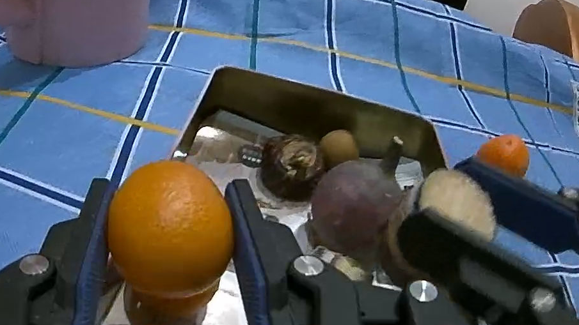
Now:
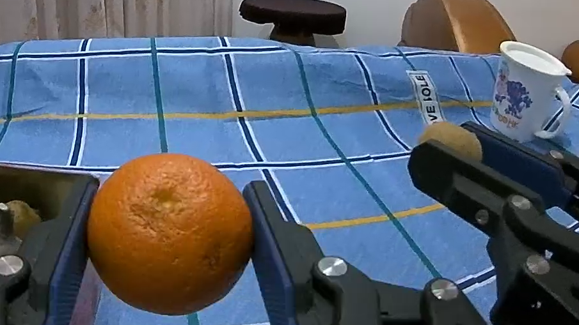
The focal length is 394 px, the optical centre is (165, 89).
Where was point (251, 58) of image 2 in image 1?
[469, 32]
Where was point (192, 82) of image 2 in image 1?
[425, 41]
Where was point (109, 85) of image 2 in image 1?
[355, 25]
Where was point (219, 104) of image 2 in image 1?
[443, 68]
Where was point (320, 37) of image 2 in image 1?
hidden
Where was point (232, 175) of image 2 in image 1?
[466, 133]
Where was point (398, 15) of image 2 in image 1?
[513, 10]
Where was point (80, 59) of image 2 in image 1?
out of view
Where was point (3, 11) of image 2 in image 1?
out of view
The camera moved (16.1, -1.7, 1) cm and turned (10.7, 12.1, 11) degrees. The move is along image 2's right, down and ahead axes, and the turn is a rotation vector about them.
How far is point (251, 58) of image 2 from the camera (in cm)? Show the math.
Match in image 1: (469, 32)
Lens distortion: too large to triangulate
Estimated depth ≈ 41.4 cm
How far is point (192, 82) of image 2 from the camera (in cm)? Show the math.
Match in image 1: (425, 41)
Lens distortion: too large to triangulate
Estimated depth ≈ 40.2 cm
